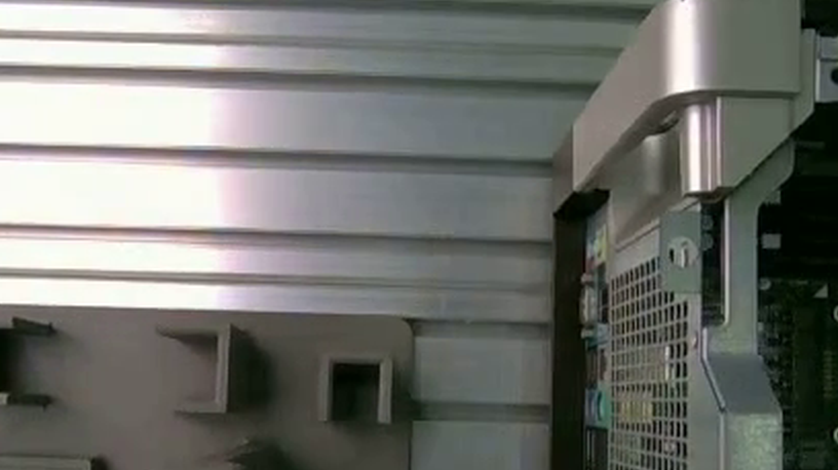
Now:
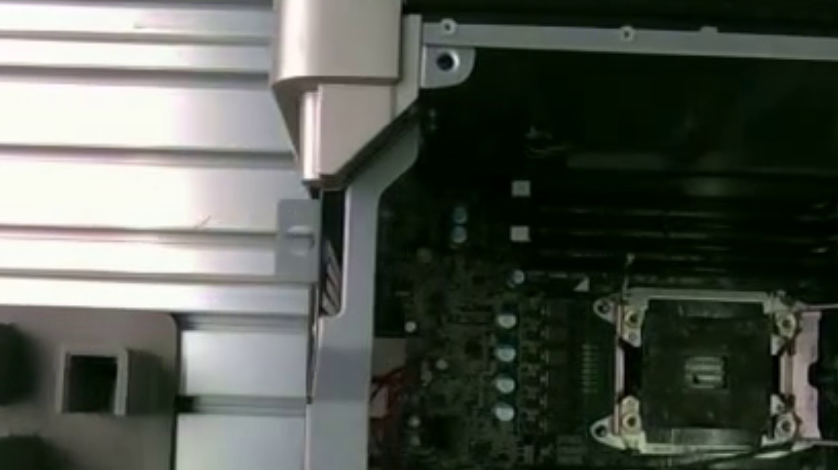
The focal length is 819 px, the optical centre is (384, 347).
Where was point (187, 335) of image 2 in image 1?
[419, 341]
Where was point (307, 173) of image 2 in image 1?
[693, 185]
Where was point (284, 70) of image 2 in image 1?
[675, 84]
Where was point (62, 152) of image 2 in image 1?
[289, 159]
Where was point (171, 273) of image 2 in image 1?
[402, 280]
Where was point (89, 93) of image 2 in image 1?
[315, 100]
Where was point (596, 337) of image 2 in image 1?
[836, 343]
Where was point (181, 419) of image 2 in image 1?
[416, 426]
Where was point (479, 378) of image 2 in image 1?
hidden
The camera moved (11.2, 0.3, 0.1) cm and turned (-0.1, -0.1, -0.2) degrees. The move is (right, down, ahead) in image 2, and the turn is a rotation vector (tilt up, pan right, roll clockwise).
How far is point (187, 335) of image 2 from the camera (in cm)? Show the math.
Same point in image 1: (419, 341)
Lens distortion: small
Corrected for the turn = (419, 341) rotated by (0.1, 0.1, 0.2) degrees = (420, 340)
Parallax in x = 420 − 187 = 233 px
Pixels from centre = 420 − 384 = 36 px
Depth = (focal length × move right − pixels from centre × move ahead) / parallax = (819 × 11.2 − 36 × 0.1) / 233 = (9172.8 − 3.6) / 233 = 9169.2 / 233 = 39.4 cm
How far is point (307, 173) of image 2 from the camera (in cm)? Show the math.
Same point in image 1: (693, 185)
Lens distortion: small
Corrected for the turn = (693, 185) rotated by (0.1, 0.1, 0.2) degrees = (695, 184)
Parallax in x = 695 − 307 = 388 px
Pixels from centre = 695 − 384 = 311 px
Depth = (focal length × move right − pixels from centre × move ahead) / parallax = (819 × 11.2 − 311 × 0.1) / 388 = (9172.8 − 31.1) / 388 = 9141.7 / 388 = 23.6 cm
